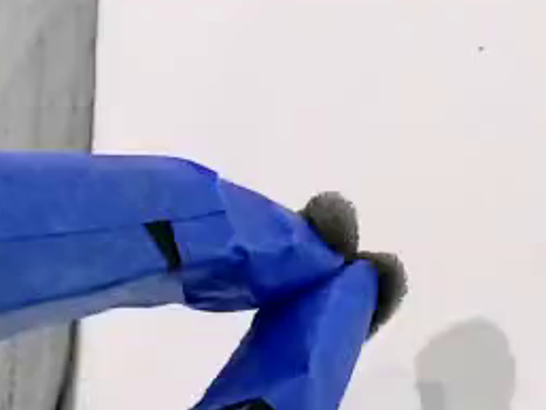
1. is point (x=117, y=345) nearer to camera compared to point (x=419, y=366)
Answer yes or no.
no
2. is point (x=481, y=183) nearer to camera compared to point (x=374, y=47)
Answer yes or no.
yes
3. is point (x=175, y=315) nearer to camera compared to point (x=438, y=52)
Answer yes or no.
no
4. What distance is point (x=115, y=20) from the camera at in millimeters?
326
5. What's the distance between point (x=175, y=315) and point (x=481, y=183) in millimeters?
99
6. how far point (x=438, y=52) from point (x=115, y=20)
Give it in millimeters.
165
